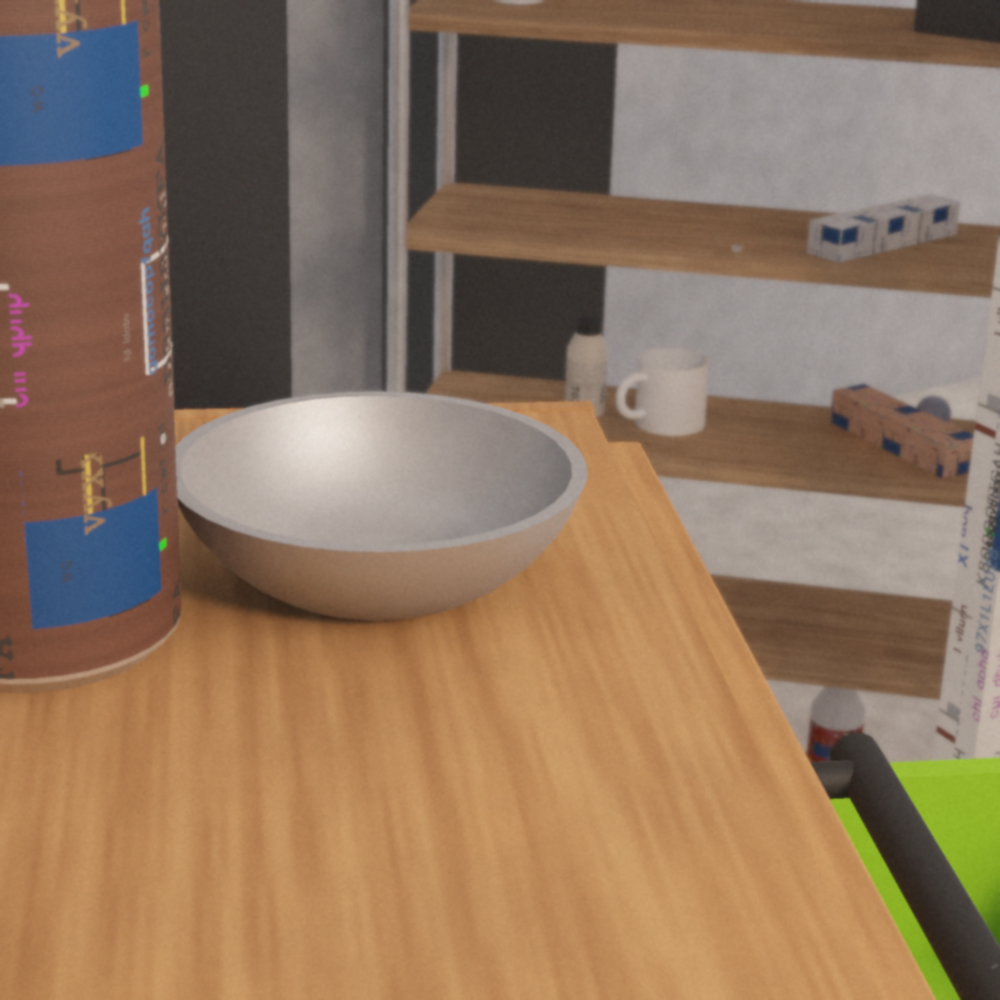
Seen from the camera, of the point at (45, 513) and the bowl located at (377, 498) the further one is the bowl located at (377, 498).
Between the bowl located at (377, 498) and the point at (756, 630), the distance is 1930 mm.
Depth-wise, of the point at (756, 630) and the point at (73, 130), the nearer is the point at (73, 130).
The point at (45, 513) lies at a distance from the point at (631, 447) of about 190 mm.
Of the point at (631, 447) and the point at (175, 790), nearest the camera position is the point at (175, 790).
